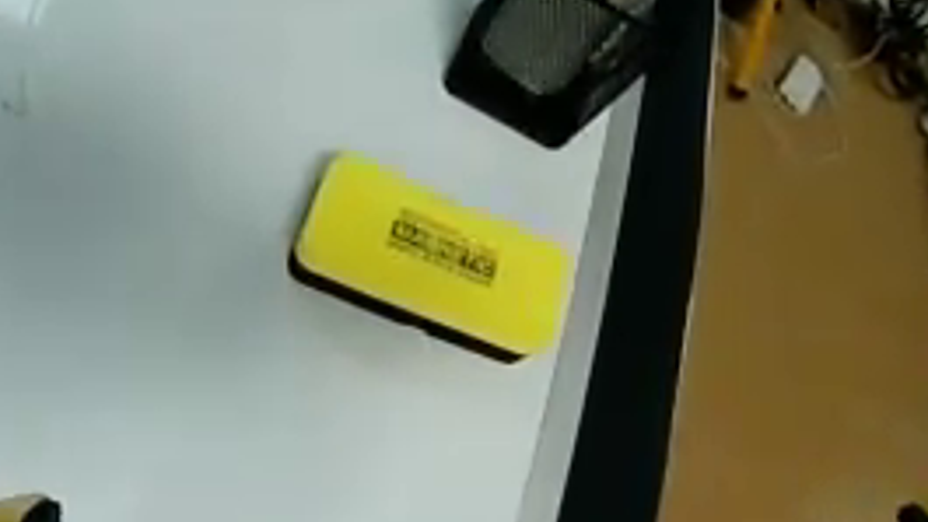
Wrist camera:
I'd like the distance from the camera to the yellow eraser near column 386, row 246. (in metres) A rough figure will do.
About 0.29 metres
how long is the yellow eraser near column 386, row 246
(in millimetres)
About 111 millimetres
